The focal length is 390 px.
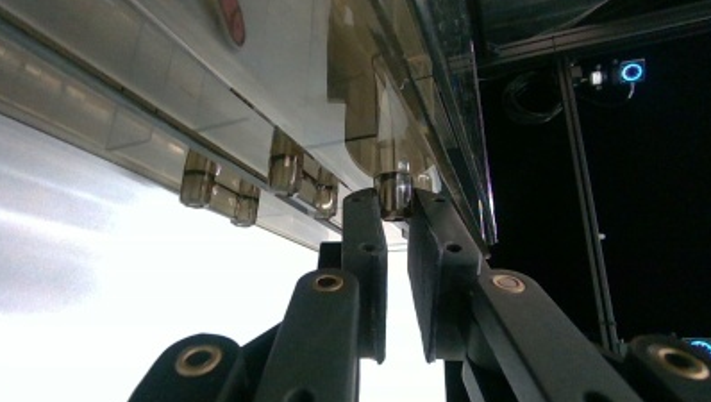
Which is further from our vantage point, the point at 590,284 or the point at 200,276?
the point at 590,284

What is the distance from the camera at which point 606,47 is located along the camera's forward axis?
1.282 m

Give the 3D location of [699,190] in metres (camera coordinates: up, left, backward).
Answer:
(0.032, -1.024, -1.135)

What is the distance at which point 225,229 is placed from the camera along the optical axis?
0.169 metres

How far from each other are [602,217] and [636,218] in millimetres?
91

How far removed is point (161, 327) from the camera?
0.135 meters

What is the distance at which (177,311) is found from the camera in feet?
0.465

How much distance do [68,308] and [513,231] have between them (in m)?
1.320

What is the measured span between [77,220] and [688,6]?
1.663m

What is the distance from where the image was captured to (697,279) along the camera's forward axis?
106.3 centimetres

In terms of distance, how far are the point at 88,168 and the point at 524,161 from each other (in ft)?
4.663

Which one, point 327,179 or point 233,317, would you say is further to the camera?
point 233,317

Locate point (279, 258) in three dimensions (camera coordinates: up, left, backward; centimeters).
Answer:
(-3.0, 4.0, -20.7)

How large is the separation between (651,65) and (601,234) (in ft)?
2.099

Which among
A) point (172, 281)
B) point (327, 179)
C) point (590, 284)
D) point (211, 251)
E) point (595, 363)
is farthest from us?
point (590, 284)

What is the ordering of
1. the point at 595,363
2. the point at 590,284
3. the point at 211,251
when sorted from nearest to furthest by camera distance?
the point at 595,363
the point at 211,251
the point at 590,284

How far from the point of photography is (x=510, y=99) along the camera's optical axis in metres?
1.447

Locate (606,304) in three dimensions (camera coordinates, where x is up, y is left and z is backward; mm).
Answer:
(-291, -705, -1076)

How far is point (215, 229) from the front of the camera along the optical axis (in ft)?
0.535

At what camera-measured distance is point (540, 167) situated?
1.326m

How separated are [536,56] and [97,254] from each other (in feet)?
5.021

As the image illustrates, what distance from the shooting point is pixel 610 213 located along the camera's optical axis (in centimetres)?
119.3

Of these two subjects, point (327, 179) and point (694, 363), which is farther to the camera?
point (327, 179)
